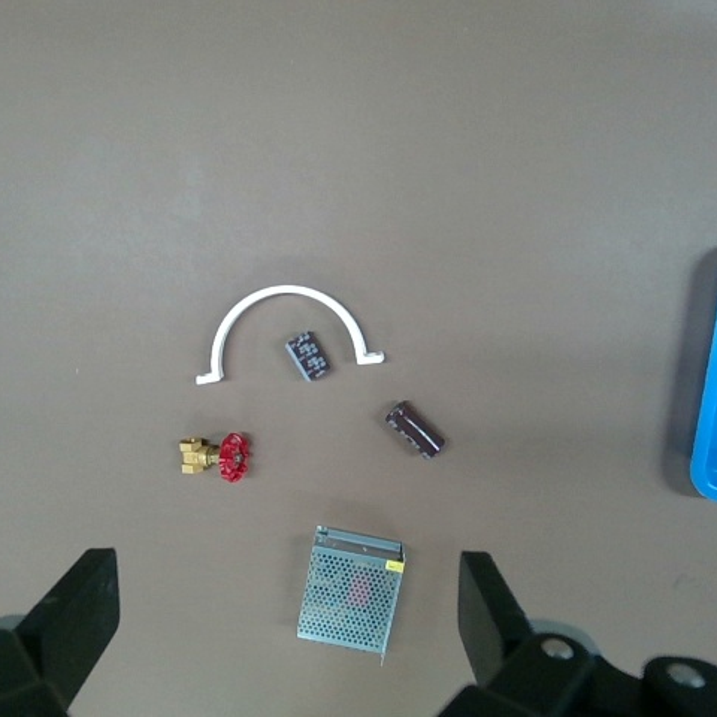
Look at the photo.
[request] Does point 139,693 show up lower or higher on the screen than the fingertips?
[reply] lower
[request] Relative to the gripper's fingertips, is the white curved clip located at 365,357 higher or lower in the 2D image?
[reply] higher
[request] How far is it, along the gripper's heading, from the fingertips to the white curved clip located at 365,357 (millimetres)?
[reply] 440 mm
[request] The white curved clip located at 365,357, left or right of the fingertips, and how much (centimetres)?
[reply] right: 5 cm
